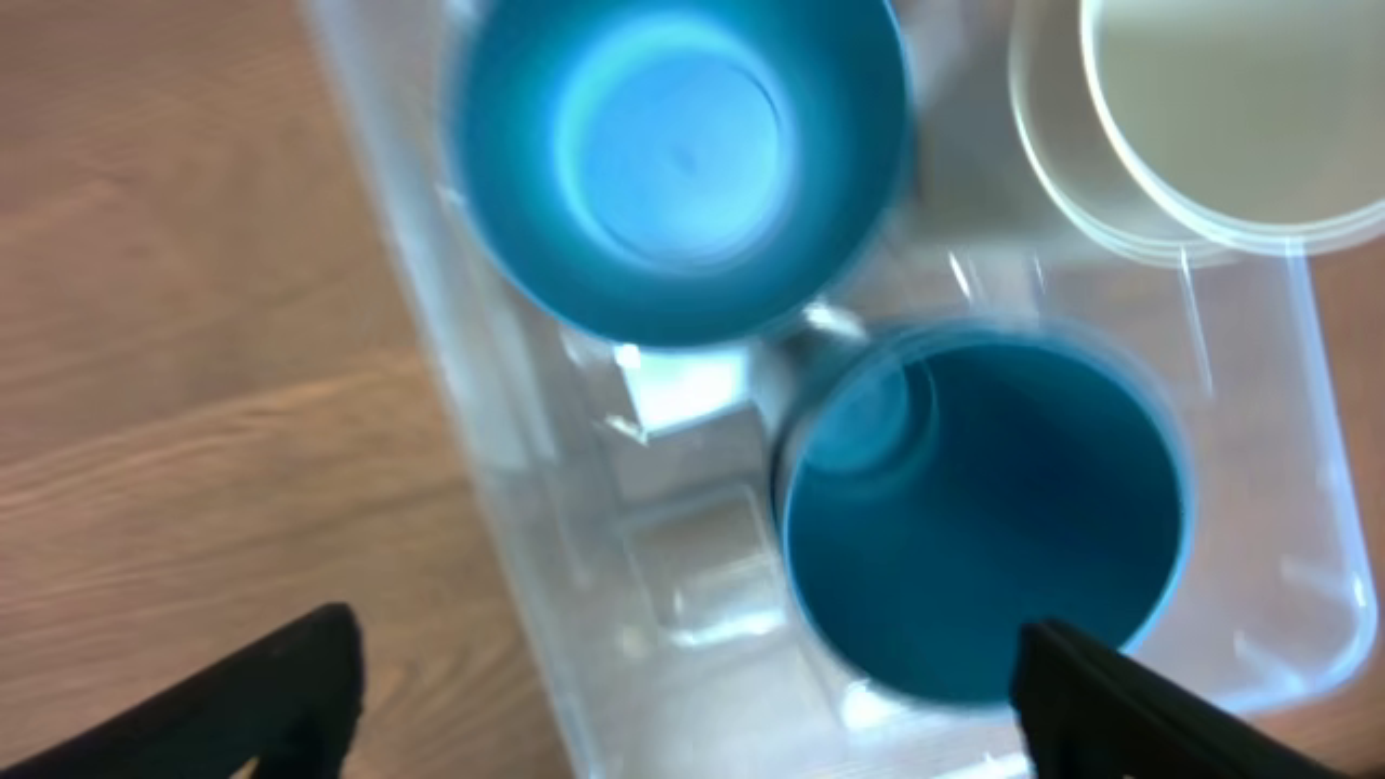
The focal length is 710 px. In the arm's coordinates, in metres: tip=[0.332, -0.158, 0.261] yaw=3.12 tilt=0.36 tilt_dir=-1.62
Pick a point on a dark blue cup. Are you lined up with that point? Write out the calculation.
Dark blue cup: pixel (676, 133)
Going straight down, the gripper lands at: (689, 406)
Offset right in the picture ≈ -0.007 m
Offset up in the picture ≈ 0.127 m
Picture right, in the arm's axes = (cos(yaw), sin(yaw)) = (cos(3.12), sin(3.12)) = (-1.000, 0.022)
Picture up, in the arm's axes = (-sin(yaw), cos(yaw)) = (-0.022, -1.000)
Move = offset right * picture right + offset up * picture up = -0.007 * (-1.000, 0.022) + 0.127 * (-0.022, -1.000) = (0.004, -0.127) m
Goal = tip + move = (0.332, -0.158) + (0.004, -0.127) = (0.336, -0.285) m
Length of the move = sqrt(0.004^2 + (-0.127)^2) = 0.127 m
Lined up (within 0.02 m)? 0.127 >= 0.02, so no
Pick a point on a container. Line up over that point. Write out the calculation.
Container: pixel (609, 431)
Going straight down, the gripper lands at: (689, 406)
Offset right in the picture ≈ -0.042 m
Offset up in the picture ≈ -0.014 m
Picture right, in the arm's axes = (cos(yaw), sin(yaw)) = (cos(3.12), sin(3.12)) = (-1.000, 0.022)
Picture up, in the arm's axes = (-sin(yaw), cos(yaw)) = (-0.022, -1.000)
Move = offset right * picture right + offset up * picture up = -0.042 * (-1.000, 0.022) + (-0.014) * (-0.022, -1.000) = (0.042, 0.013) m
Goal = tip + move = (0.332, -0.158) + (0.042, 0.013) = (0.374, -0.145) m
Length of the move = sqrt(0.042^2 + 0.013^2) = 0.044 m
Lined up already (within 0.02 m)? 0.044 >= 0.02, so no
